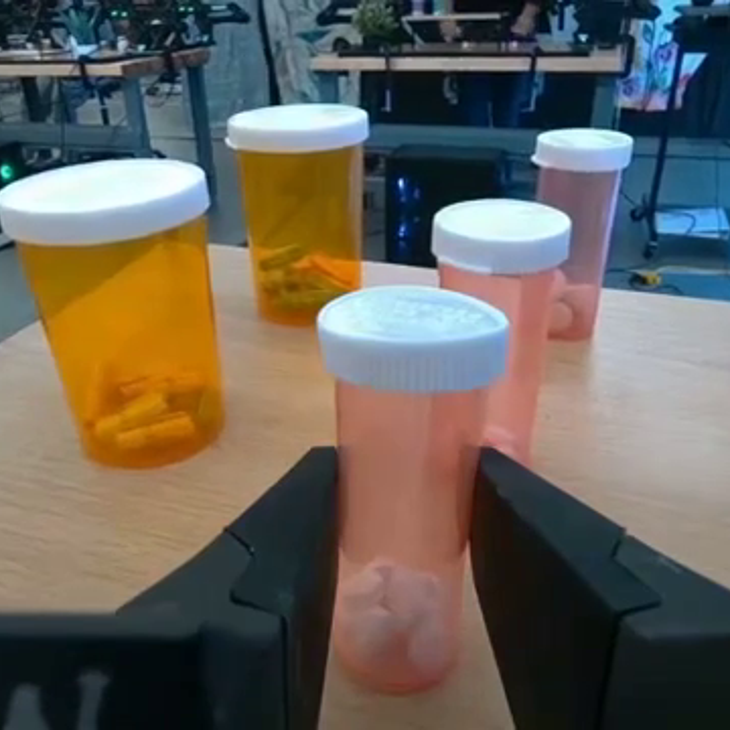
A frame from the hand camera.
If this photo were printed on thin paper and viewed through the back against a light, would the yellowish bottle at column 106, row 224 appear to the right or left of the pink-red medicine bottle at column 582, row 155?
right
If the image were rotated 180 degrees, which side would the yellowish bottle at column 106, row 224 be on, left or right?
right
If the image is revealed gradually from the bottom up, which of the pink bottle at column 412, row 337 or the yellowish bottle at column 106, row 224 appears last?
the yellowish bottle
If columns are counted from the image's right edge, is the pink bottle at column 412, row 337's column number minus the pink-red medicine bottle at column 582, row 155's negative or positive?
positive
